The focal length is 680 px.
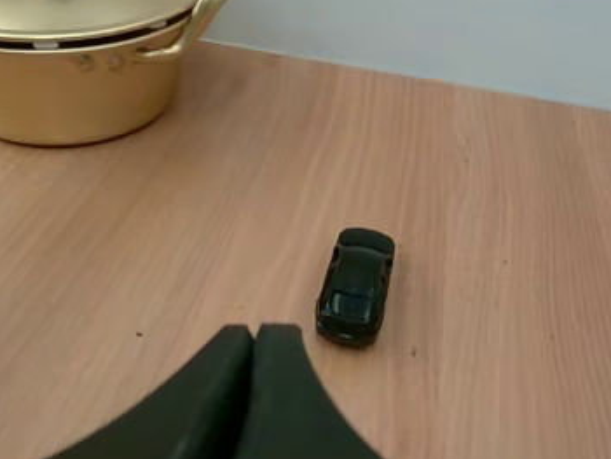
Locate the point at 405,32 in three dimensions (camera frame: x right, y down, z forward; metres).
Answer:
(0.070, -0.137, 0.458)

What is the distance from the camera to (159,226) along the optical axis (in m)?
0.33

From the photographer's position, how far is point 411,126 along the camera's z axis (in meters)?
0.43

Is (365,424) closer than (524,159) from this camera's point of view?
Yes

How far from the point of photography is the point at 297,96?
1.448 ft

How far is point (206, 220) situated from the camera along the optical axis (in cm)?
34.0

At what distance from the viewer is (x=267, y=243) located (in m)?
0.33

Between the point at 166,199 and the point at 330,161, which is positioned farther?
the point at 330,161

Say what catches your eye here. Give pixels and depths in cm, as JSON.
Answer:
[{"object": "car", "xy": [356, 287], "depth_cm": 28.4}, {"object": "pot", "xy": [53, 30], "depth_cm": 32.1}]

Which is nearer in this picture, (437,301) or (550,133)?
(437,301)

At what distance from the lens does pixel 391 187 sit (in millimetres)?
373

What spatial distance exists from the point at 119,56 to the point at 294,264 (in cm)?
13.8

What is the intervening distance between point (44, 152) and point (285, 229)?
0.14m

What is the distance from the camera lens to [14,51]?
0.32m

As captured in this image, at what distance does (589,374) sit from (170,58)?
25.6 cm

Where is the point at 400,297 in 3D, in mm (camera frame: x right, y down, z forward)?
(43, 30, 310)

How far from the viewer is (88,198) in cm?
34.5

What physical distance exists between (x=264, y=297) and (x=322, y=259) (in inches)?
1.47
